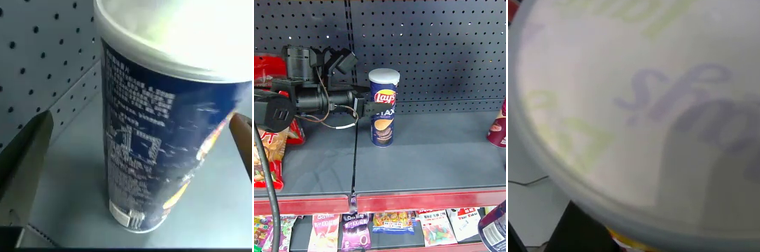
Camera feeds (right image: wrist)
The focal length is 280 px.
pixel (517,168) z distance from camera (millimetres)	1388
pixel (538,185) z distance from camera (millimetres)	1333
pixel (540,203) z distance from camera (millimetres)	1288
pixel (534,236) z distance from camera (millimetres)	1218
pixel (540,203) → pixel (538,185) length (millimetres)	89
